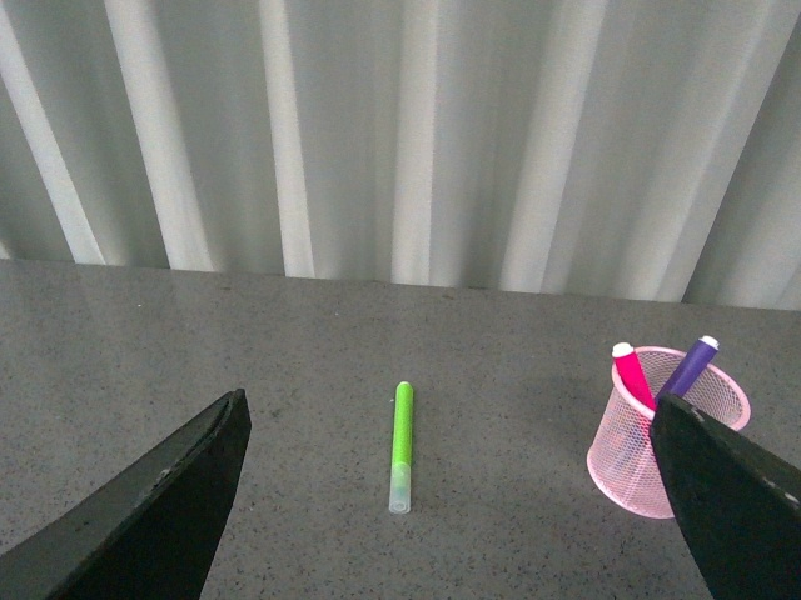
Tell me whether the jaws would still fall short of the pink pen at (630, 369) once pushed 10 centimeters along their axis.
yes
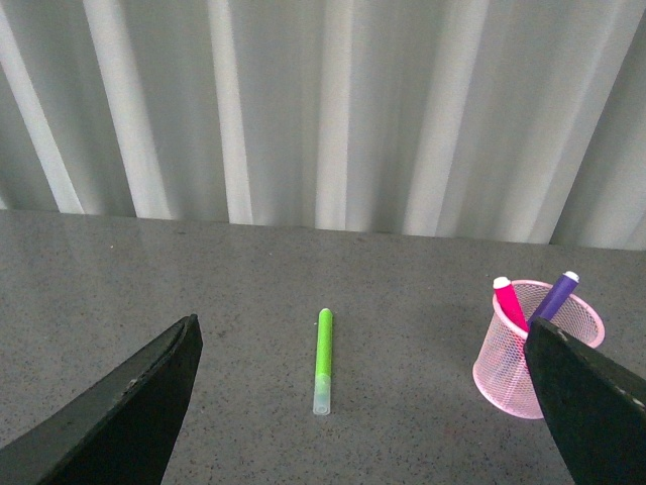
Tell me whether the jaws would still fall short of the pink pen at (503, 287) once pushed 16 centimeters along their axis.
yes
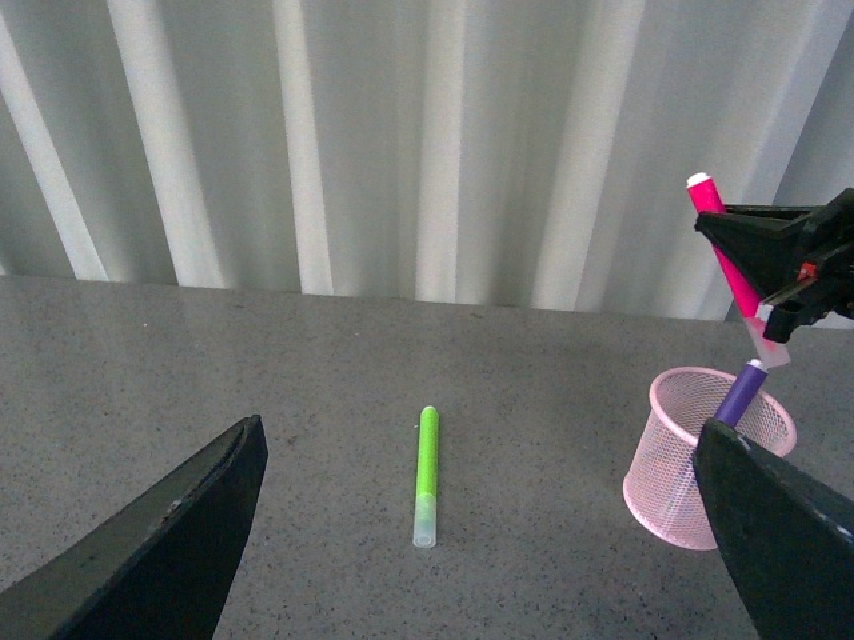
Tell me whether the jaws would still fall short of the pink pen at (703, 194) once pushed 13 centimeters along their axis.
yes
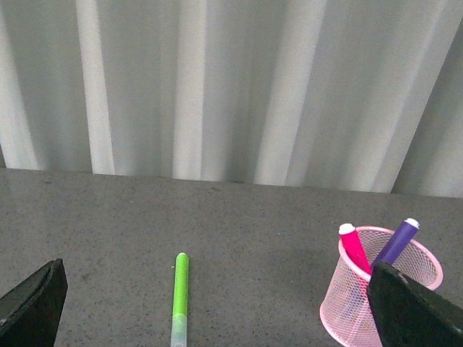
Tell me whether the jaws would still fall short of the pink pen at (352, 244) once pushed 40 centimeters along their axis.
no
